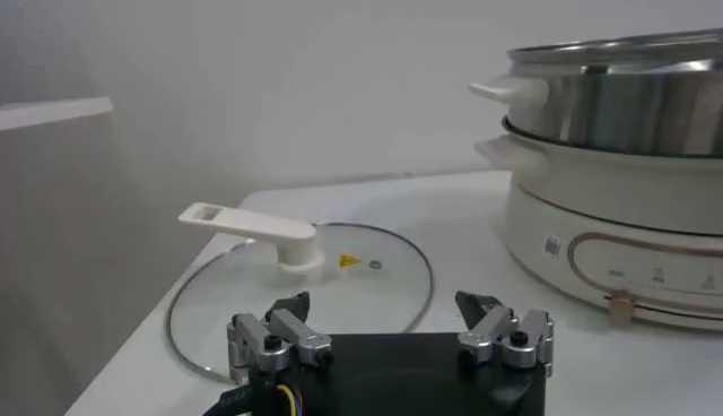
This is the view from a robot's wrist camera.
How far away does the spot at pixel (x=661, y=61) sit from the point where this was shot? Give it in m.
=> In this image, the depth of the spot at pixel (x=661, y=61) is roughly 0.24 m.
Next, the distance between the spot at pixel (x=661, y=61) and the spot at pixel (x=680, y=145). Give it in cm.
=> From the spot at pixel (x=661, y=61) to the spot at pixel (x=680, y=145) it is 6 cm.
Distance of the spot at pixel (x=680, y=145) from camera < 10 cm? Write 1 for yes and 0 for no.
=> 0
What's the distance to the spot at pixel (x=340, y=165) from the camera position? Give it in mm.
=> The spot at pixel (x=340, y=165) lies at roughly 721 mm from the camera.
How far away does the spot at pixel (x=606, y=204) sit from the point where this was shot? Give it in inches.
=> Seen from the camera, the spot at pixel (x=606, y=204) lies at a depth of 11 in.
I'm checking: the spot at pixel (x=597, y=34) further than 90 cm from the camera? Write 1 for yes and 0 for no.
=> 0
